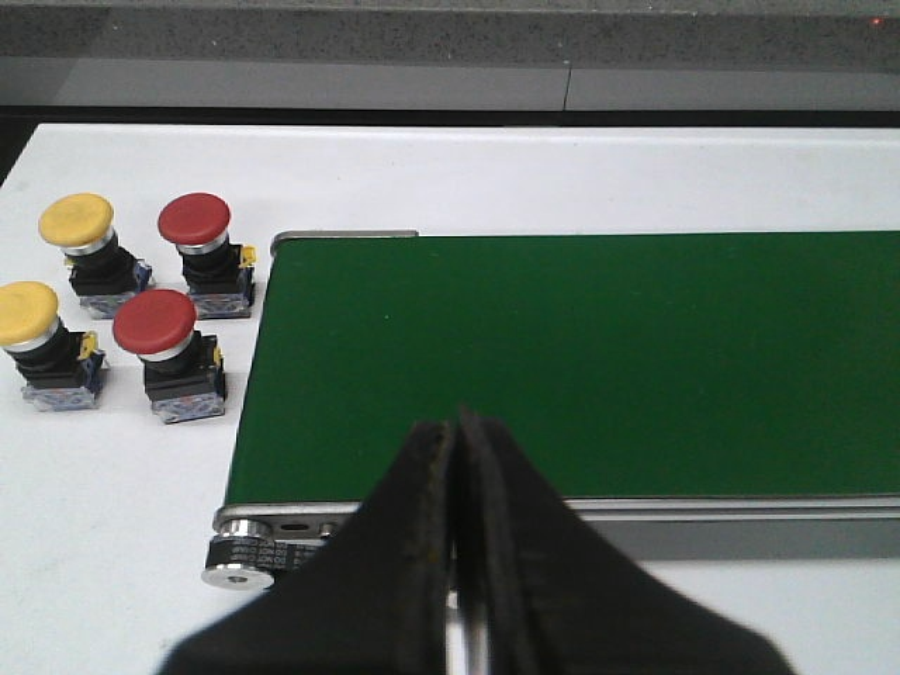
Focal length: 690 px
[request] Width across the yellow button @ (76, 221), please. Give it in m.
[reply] 0.037 meters.
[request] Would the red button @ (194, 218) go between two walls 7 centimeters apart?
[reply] Yes.
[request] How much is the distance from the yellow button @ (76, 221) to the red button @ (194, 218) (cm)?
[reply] 6.2 centimeters.
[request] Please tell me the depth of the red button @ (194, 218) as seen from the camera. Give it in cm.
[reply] 37.2 centimeters.
